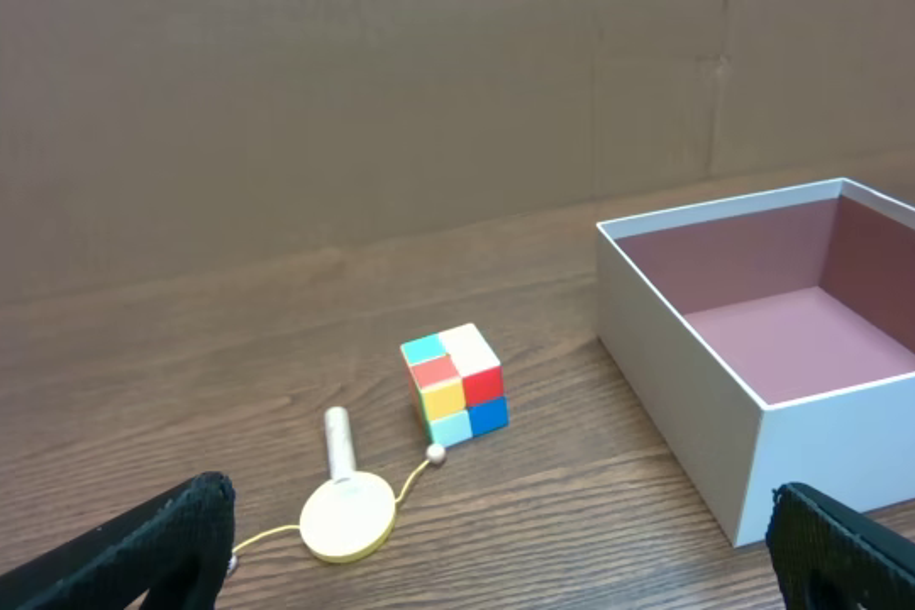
Q1. Can you see if the colour cube is left of the fingertips?
a: No
b: Yes
A1. b

Q2. How far in the gripper's pointing direction does the colour cube lie beyond the fingertips?
a: 13.1 cm
b: 32.5 cm
c: 20.6 cm
A2. c

